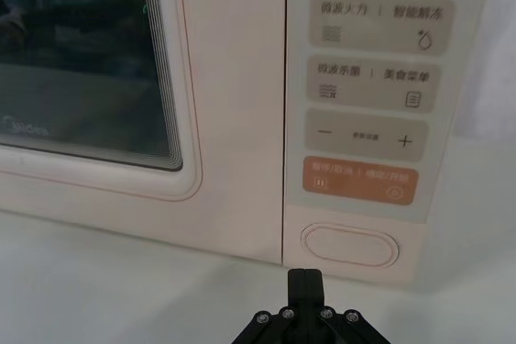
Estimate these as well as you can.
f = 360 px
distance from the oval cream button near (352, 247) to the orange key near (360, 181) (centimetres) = 4.7
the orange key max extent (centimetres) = 5.8
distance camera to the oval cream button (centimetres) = 21.3
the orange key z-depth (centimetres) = 18.9
